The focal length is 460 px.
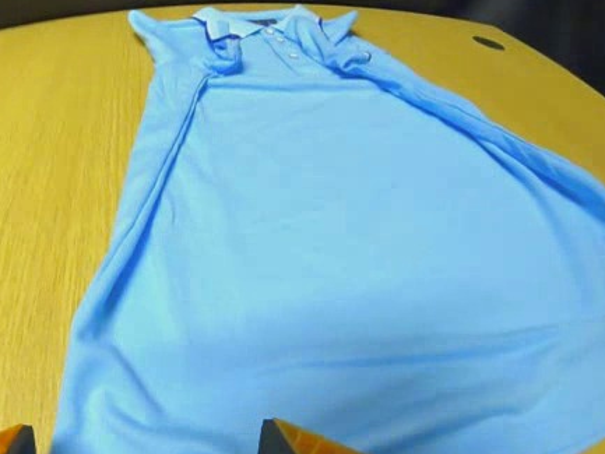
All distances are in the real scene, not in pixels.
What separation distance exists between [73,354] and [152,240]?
78mm

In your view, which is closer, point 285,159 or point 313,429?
point 313,429

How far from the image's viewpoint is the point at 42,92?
0.328 m

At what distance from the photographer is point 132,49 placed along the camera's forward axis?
0.414m

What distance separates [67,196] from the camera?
0.228 m

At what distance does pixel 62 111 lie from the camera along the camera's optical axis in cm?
30.4

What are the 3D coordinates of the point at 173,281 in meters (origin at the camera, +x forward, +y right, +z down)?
(0.197, -0.058, 0.028)

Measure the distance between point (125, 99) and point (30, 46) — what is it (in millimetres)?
248

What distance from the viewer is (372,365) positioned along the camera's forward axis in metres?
0.180

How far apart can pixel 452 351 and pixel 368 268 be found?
6.1 cm

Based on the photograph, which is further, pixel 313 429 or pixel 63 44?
pixel 63 44

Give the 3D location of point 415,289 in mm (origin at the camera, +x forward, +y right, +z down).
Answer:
(214, 57, 33)

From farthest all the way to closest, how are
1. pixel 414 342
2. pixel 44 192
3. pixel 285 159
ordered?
pixel 285 159, pixel 44 192, pixel 414 342

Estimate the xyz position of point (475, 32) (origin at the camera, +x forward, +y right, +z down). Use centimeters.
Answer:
(64.9, 32.1, -35.7)

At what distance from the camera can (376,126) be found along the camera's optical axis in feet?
1.066

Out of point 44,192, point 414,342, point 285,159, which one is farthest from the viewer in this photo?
point 285,159

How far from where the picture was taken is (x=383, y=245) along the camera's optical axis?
0.763ft

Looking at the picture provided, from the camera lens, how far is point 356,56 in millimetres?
370

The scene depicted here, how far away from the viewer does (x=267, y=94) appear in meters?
0.340

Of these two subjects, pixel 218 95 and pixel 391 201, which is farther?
pixel 218 95

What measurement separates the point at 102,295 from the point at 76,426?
68 mm

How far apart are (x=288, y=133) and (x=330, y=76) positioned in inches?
4.64

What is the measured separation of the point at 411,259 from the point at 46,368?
18.3 cm
